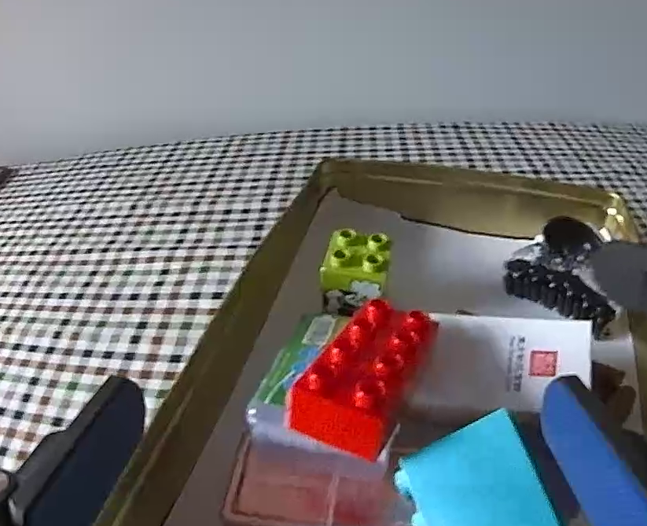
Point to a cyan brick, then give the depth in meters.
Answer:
(489, 515), 0.123 meters

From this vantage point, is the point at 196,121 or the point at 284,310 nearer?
the point at 284,310

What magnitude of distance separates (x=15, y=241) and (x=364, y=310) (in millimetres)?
327

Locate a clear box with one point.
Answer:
(308, 468)

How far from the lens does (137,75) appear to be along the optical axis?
0.444m

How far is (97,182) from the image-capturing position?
416mm

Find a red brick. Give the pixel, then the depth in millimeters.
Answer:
[363, 380], 145 millimeters

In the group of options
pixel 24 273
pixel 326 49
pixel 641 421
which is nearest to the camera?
pixel 641 421

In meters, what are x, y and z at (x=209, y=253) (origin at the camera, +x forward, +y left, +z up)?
(0.317, 0.077, 0.006)

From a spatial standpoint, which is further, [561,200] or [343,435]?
[561,200]

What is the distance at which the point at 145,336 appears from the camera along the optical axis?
0.855ft

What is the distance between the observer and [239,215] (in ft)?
1.158

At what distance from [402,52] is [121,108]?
0.300 metres

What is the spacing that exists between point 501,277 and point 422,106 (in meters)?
0.261

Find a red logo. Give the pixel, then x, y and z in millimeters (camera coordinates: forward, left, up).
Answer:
(544, 363), at (170, -85, -40)

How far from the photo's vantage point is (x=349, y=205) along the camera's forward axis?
1.028 ft

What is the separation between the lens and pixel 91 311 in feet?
0.914

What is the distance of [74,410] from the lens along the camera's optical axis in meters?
0.220

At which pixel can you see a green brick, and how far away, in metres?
(355, 255), 0.233 metres

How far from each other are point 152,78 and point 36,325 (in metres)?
0.291

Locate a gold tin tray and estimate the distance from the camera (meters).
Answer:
(197, 380), 0.187 meters

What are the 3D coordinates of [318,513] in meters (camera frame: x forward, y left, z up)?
(0.154, 0.002, -0.089)

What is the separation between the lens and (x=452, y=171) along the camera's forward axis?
0.940 feet
